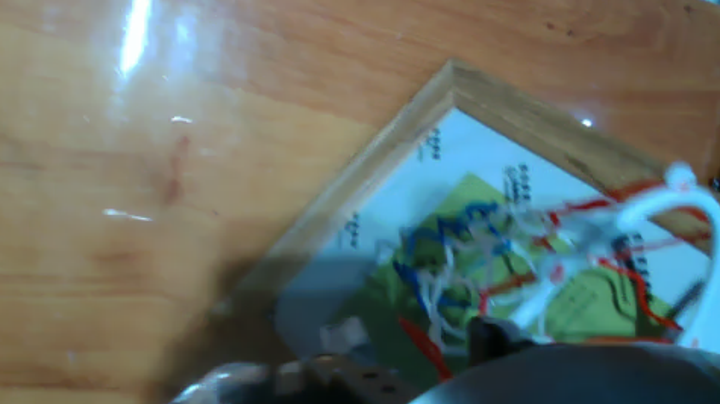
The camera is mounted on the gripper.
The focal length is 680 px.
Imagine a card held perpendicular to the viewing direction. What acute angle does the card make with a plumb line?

75°

